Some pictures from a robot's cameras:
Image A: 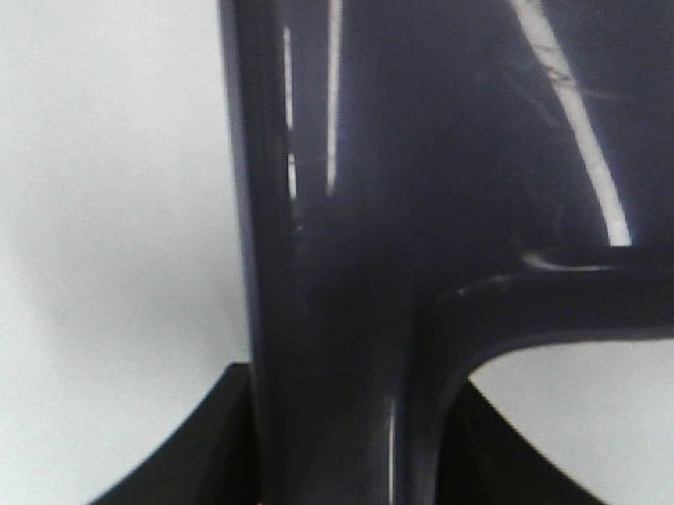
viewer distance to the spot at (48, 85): 12 centimeters
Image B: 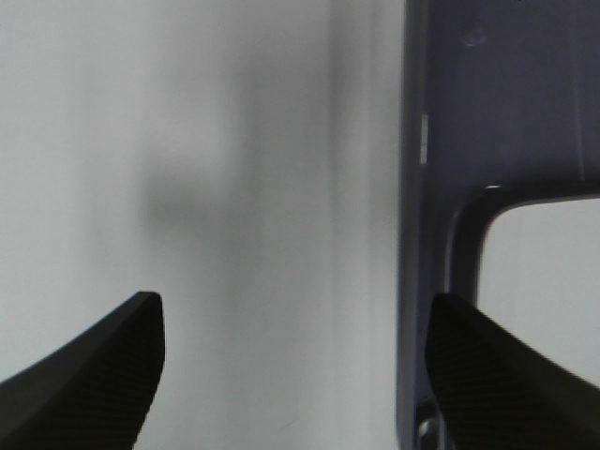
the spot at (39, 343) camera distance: 18 centimeters
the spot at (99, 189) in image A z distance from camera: 13 centimeters
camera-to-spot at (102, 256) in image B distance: 18 centimeters
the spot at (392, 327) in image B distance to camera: 20 centimeters
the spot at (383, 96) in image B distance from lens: 18 centimeters
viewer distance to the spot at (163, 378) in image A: 14 centimeters
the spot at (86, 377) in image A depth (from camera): 14 centimeters
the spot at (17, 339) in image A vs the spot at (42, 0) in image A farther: the spot at (17, 339) in image A
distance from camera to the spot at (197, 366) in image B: 19 centimeters
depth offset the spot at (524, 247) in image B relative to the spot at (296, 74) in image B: 3 centimeters
